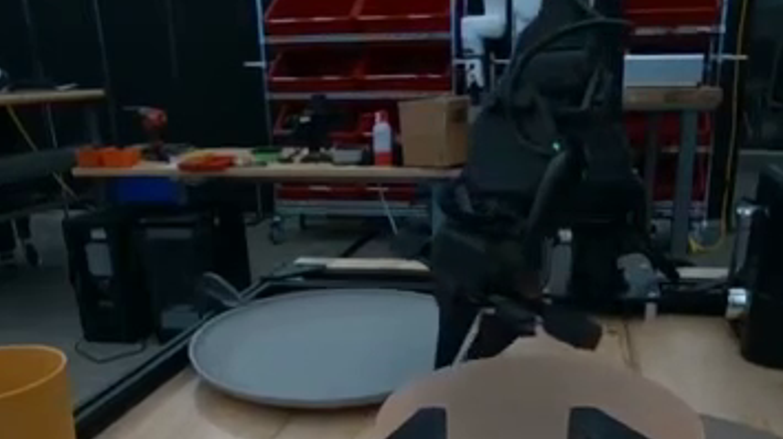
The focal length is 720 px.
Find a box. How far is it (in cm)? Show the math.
Location: (437, 115)
Opposite edges: (434, 98), (434, 166)
Span in pixels = 166 - 98 = 68 px
Actual span ~ 26.8 cm
Distance = focal length * actual span / span in pixels = 720 * 26.8 / 68 = 283.8 cm
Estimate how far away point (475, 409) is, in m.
0.426
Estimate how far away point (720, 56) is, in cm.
467.2
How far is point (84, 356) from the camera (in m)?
3.068
